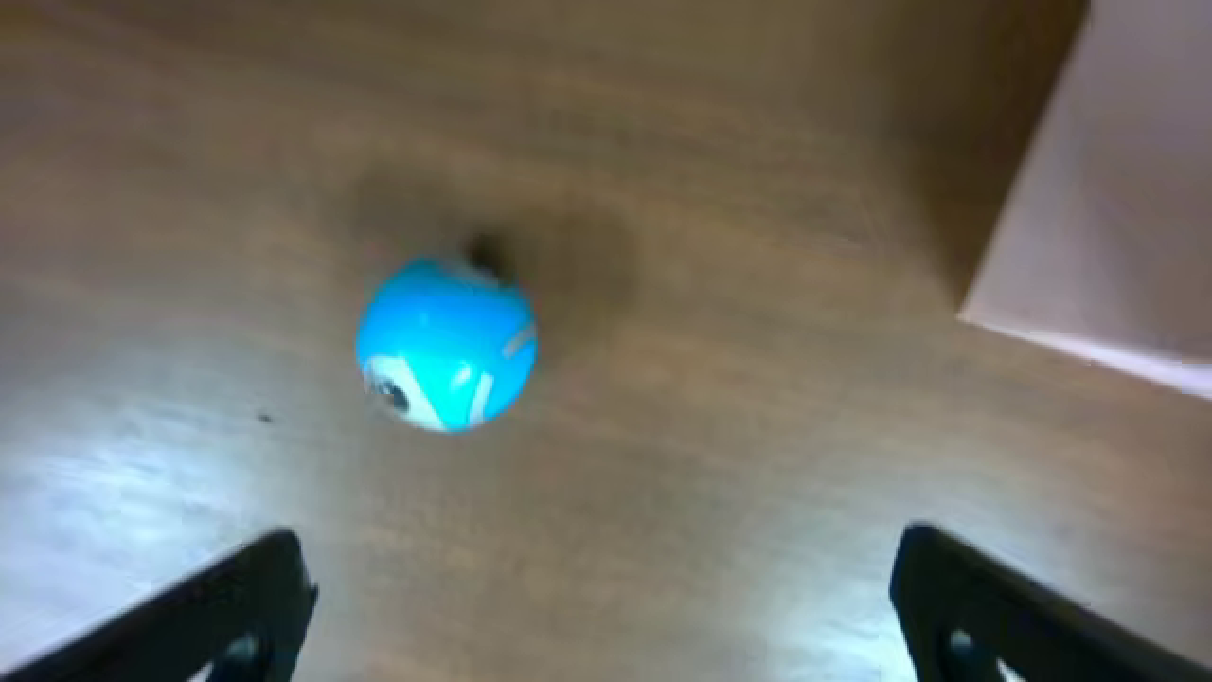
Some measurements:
**Estimate the distance between the camera and the small blue ball. Measure in m. Leave out the unit.**
0.192

**How far should the jaws open to grab the small blue ball? Measure in m. Leave out the unit.**
0.059

